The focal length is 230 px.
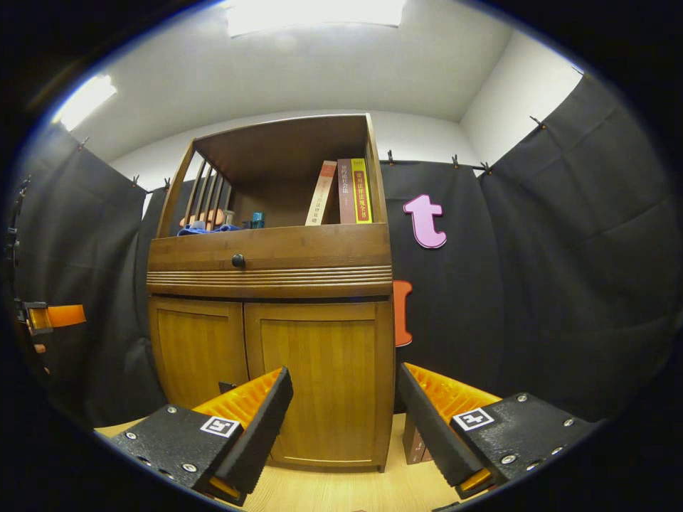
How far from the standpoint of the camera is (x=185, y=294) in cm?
40.3

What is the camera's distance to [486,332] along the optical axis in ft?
2.69

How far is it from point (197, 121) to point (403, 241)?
2498 mm

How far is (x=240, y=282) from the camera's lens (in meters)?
0.41

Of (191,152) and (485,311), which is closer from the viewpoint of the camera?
(191,152)

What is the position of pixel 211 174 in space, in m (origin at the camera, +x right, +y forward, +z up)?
(-0.546, 0.796, 0.397)

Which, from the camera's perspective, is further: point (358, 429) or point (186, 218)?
point (186, 218)

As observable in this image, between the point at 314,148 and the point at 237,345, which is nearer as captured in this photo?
the point at 237,345

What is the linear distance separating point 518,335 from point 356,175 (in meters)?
1.00

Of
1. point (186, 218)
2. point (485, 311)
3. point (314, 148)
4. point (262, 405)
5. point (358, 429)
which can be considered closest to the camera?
point (262, 405)

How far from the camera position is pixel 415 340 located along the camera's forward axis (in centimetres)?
83.7

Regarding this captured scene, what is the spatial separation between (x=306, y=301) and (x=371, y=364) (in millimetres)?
187

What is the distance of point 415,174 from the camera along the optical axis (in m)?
1.08

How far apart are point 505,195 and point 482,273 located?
486 millimetres

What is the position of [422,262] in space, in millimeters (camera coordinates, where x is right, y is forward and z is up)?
(348, 928, -28)

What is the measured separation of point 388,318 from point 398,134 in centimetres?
211.5

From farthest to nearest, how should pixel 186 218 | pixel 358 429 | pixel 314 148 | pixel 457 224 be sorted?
pixel 457 224
pixel 314 148
pixel 186 218
pixel 358 429

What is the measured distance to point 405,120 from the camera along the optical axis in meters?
1.94

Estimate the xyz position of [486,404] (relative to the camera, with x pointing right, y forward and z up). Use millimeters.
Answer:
(70, 69, -79)

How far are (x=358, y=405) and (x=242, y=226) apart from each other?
0.82m

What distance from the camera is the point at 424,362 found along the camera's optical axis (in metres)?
0.81

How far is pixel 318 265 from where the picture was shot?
422 millimetres

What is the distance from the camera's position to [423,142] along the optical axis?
1.82 m
